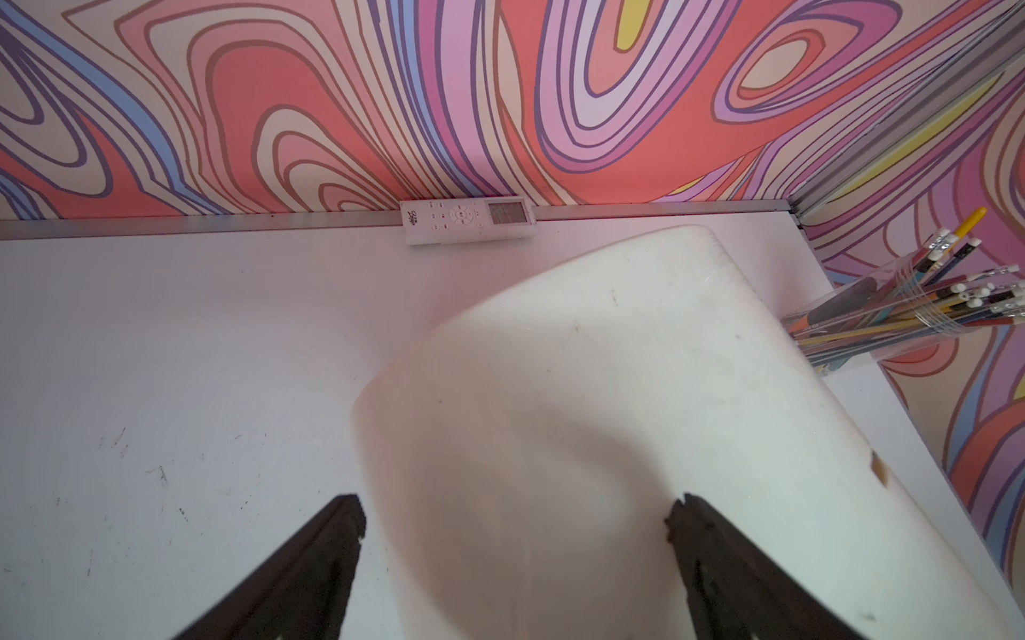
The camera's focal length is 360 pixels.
From the camera, how far is the pencil cup in centimetres? Digits only.
=> 36.0
Guess the length of the white remote. Use centimetres. Digits only.
=> 15.2
